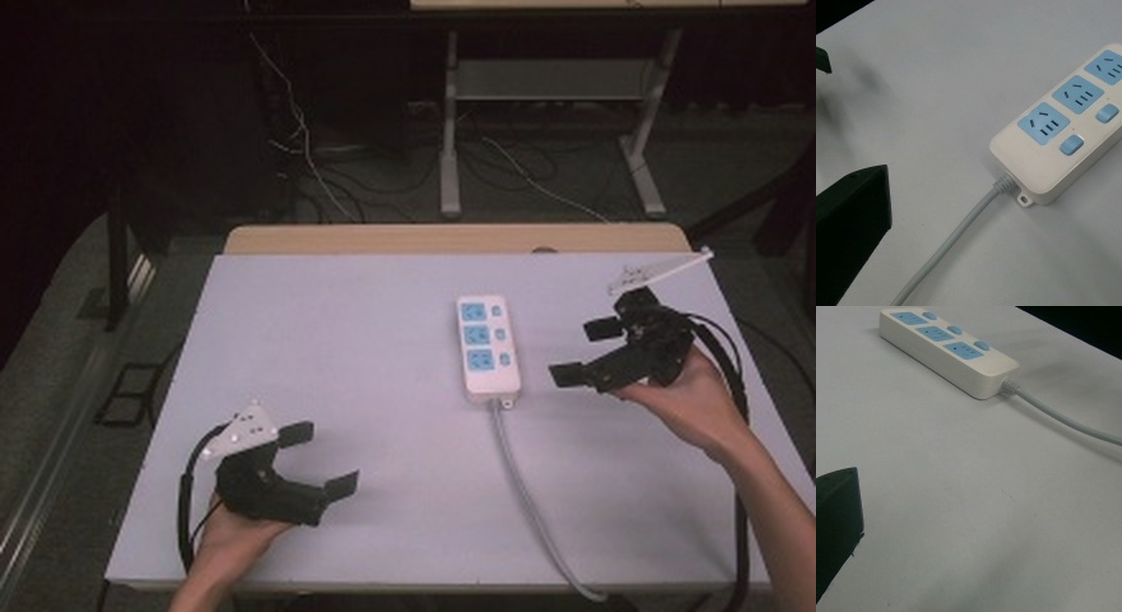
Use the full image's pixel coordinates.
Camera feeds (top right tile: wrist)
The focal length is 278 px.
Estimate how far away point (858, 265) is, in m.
0.07
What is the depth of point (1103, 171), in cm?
23.7
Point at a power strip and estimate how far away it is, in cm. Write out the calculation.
Location: (1083, 120)
Edges: (1054, 88), (1107, 150)
Span in pixels = √((1107 - 1054)² + (150 - 88)²) = 82 px
Real span ≈ 7.3 cm
Depth = focal length × real span / span in pixels = 278 × 7.3 / 82 = 24.7 cm
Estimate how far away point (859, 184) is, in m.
0.08
